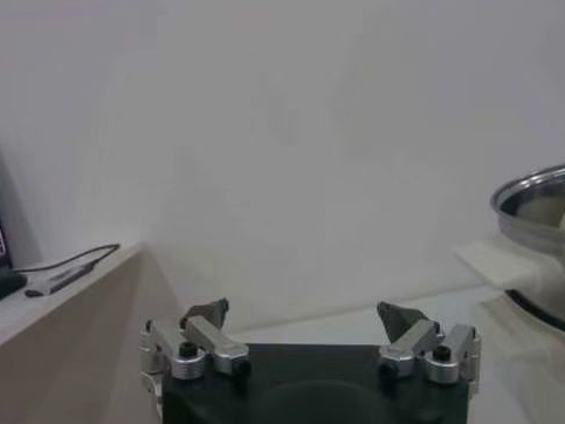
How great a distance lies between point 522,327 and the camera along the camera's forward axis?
289 mm

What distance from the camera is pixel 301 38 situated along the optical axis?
60.2cm

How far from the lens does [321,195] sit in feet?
2.106

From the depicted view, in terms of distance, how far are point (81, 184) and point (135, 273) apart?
183 millimetres

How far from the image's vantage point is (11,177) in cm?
69.3

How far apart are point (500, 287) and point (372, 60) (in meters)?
0.448

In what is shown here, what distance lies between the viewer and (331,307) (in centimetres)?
67.4

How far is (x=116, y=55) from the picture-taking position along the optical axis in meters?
0.635

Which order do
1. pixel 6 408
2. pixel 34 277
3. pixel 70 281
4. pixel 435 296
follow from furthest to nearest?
pixel 6 408 > pixel 435 296 > pixel 34 277 > pixel 70 281

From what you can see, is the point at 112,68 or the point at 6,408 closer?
the point at 112,68

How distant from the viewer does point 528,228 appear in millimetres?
265

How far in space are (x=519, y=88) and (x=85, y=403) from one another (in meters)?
0.976

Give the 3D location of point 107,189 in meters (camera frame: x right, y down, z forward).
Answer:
(-0.307, -0.040, 0.678)

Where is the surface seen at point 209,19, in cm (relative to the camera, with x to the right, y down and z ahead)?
(-11.5, -30.5, 61.1)

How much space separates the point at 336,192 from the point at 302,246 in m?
0.109

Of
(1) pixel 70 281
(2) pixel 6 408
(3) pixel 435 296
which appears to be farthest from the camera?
(2) pixel 6 408

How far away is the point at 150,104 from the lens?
643mm

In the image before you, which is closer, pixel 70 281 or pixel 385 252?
pixel 70 281

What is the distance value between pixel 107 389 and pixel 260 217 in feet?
1.557

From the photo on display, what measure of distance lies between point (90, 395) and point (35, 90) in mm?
585

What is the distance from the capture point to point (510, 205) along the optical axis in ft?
1.190

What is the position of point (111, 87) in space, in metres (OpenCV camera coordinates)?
(-0.285, -0.208, 0.645)

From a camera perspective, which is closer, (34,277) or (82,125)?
(34,277)
